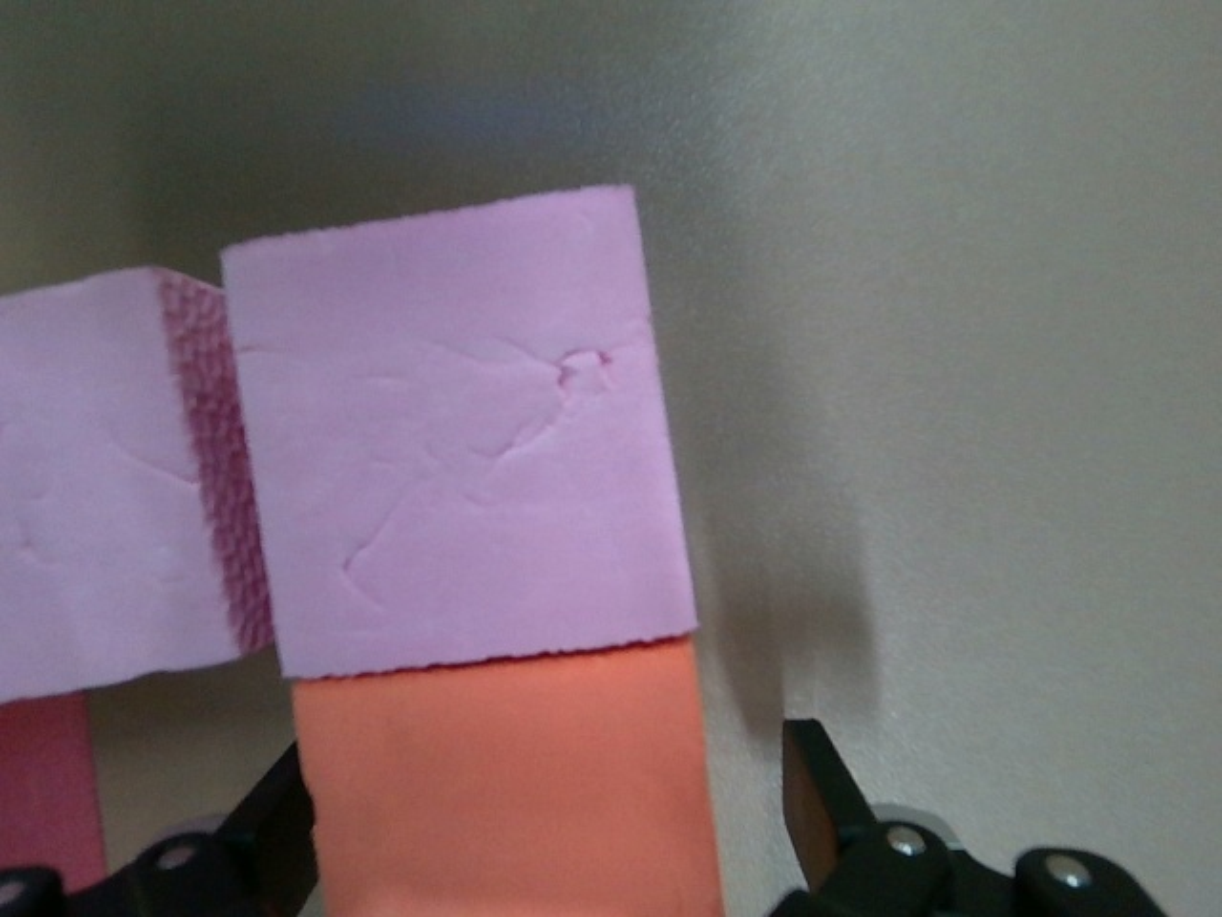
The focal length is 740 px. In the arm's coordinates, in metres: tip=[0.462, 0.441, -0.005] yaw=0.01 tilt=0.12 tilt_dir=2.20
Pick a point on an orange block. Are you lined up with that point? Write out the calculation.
Orange block: at (524, 788)
Going straight down, the gripper lands at: (566, 730)
Offset right in the image ≈ 0.002 m
Offset up in the image ≈ 0.017 m (as if seen from straight overhead; perspective puts the point's pixel below the landing spot)
Image right, in the arm's axes = (cos(yaw), sin(yaw)) = (cos(0.01), sin(0.01)) = (1.000, 0.010)
Image up, in the arm's axes = (-sin(yaw), cos(yaw)) = (-0.010, 1.000)
Move = offset right × image right + offset up × image up = 0.002 × (1.000, 0.010) + 0.017 × (-0.010, 1.000) = (0.002, 0.017) m
New position = tip + move = (0.462, 0.441) + (0.002, 0.017) = (0.464, 0.458) m
Distance to move = √(0.002² + 0.017²) = 0.017 m
Lined up (within 0.02 m)? 0.017 < 0.02, so yes
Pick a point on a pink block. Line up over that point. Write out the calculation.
Pink block: at (447, 371)
Going straight down, the gripper lands at: (566, 730)
Offset right in the image ≈ -0.008 m
Offset up in the image ≈ 0.074 m
Image right, in the arm's axes = (cos(yaw), sin(yaw)) = (cos(0.01), sin(0.01)) = (1.000, 0.010)
Image up, in the arm's axes = (-sin(yaw), cos(yaw)) = (-0.010, 1.000)
Move = offset right × image right + offset up × image up = -0.008 × (1.000, 0.010) + 0.074 × (-0.010, 1.000) = (-0.009, 0.074) m
New position = tip + move = (0.462, 0.441) + (-0.009, 0.074) = (0.453, 0.515) m
Distance to move = √((-0.009)² + 0.074²) = 0.075 m
Lined up to begin with (within 0.02 m)? 0.075 ≥ 0.02, so no
